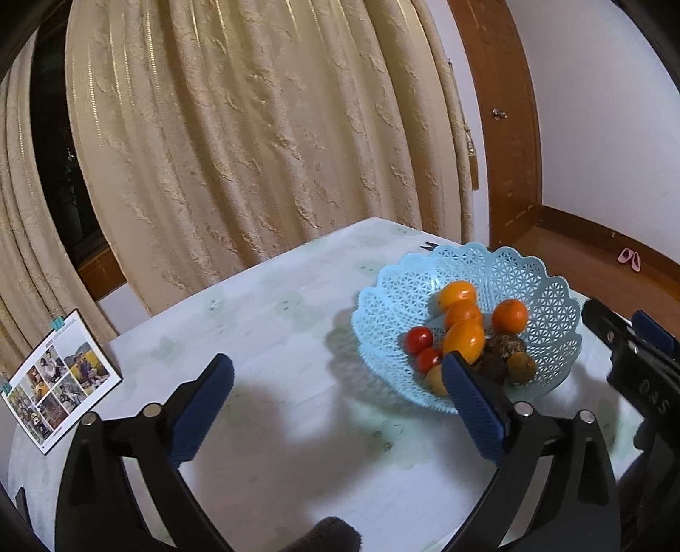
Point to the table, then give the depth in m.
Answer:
[276,424], 0.210 m

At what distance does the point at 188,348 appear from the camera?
1.100 ft

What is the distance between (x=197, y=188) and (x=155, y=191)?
131 mm

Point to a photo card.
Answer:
[59,382]

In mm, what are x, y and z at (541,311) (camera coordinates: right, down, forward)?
(203, 32, 201)

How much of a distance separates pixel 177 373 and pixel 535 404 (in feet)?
1.346

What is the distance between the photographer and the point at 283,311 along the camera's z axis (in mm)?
360

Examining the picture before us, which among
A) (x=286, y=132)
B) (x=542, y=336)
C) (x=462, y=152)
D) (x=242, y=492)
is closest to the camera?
(x=242, y=492)

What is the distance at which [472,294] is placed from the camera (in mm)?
248

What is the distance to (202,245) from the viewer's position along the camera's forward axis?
0.550 metres

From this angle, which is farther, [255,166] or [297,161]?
[255,166]

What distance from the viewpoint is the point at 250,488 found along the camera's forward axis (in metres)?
0.155

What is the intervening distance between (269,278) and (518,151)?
1.828 metres

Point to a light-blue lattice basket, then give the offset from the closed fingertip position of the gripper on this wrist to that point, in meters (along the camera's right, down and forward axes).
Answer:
[400, 310], offset (0.067, -0.002, 0.144)

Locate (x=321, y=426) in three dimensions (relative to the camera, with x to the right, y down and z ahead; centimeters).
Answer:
(-1.4, 12.7, 20.1)

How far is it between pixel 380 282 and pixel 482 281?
0.403ft

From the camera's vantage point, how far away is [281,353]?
0.290 meters

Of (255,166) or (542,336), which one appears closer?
(542,336)

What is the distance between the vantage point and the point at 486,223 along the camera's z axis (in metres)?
1.329

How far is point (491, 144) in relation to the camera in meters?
1.135
